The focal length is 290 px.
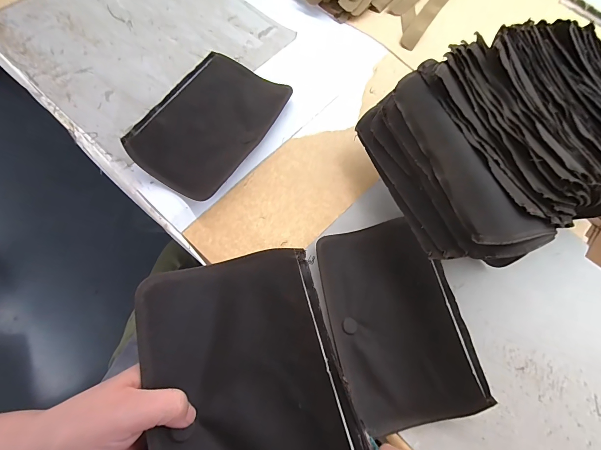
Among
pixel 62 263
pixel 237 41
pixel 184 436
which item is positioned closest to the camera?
pixel 184 436

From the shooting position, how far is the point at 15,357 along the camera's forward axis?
1139mm

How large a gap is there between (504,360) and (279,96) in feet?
1.50

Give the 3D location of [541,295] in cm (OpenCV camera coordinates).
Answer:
(31.6, 9.2, 38.0)

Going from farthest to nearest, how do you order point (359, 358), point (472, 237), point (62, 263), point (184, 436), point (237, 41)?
1. point (62, 263)
2. point (237, 41)
3. point (359, 358)
4. point (472, 237)
5. point (184, 436)

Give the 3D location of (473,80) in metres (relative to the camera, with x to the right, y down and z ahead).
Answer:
(0.192, -0.162, 0.323)

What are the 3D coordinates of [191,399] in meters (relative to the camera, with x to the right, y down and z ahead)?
(-0.082, 0.132, 0.219)

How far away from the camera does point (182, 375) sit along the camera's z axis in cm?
22.0

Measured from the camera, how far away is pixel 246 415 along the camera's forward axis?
0.23 meters

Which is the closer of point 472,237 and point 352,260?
point 472,237

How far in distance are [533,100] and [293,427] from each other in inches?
15.61

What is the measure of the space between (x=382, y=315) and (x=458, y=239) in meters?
0.12

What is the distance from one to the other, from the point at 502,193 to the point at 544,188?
0.04 metres

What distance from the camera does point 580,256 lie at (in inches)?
15.69

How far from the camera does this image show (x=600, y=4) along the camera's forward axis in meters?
0.56

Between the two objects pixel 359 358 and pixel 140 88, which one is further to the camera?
pixel 140 88

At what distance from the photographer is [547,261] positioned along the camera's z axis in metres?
0.40

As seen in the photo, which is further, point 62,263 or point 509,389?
point 62,263

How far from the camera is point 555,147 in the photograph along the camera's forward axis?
28.9 cm

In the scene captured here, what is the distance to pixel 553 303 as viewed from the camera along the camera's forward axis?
37.6cm

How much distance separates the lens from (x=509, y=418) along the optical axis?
1.072 ft

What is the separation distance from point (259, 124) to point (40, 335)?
1.44m

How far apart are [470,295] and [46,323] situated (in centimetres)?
160.2
